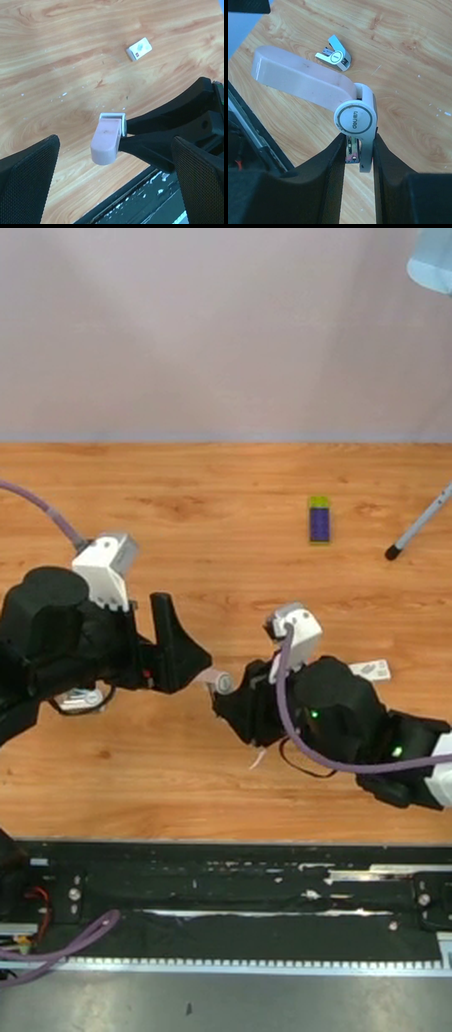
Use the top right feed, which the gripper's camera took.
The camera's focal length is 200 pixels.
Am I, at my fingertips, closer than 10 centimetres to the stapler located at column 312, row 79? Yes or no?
yes
